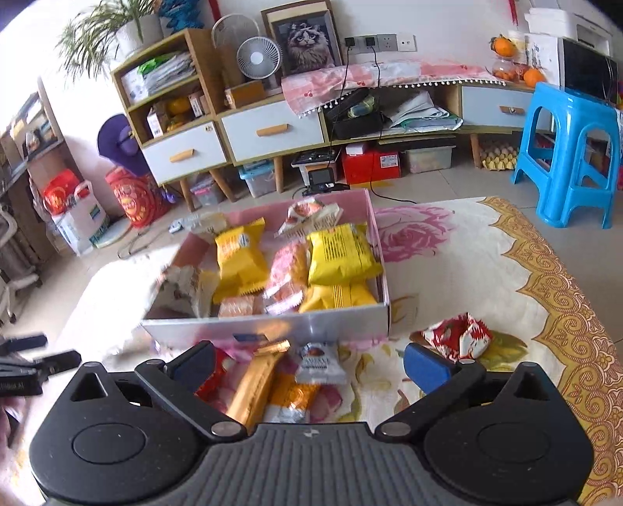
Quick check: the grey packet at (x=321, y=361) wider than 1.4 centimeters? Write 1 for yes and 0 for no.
1
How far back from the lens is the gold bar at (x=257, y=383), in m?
0.218 meters
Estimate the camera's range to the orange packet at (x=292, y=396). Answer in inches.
8.4 inches
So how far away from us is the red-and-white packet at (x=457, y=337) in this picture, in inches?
8.2 inches
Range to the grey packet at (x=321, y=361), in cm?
22.1 centimeters
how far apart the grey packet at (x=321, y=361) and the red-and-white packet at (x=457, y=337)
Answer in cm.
11.1 centimeters
